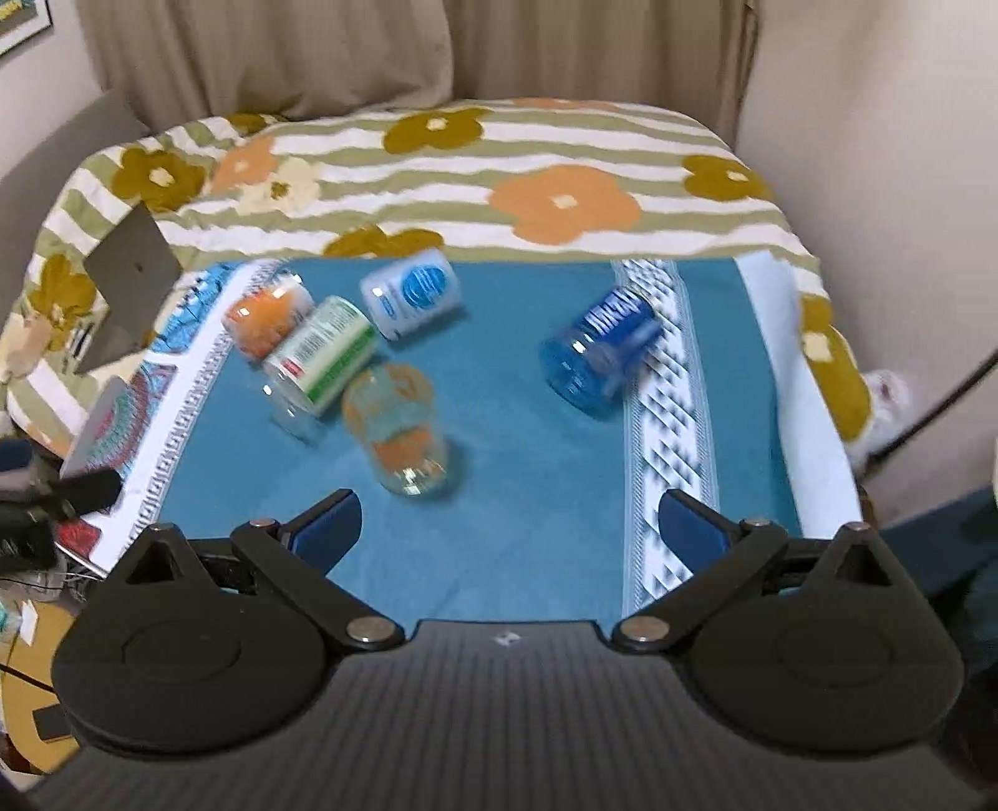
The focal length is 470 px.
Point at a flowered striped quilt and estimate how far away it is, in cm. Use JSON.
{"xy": [524, 178], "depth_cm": 89.1}
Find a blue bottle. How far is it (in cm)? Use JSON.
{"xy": [594, 356], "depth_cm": 32.4}
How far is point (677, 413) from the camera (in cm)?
35.8
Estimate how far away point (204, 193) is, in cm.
102.5
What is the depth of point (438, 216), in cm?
83.6
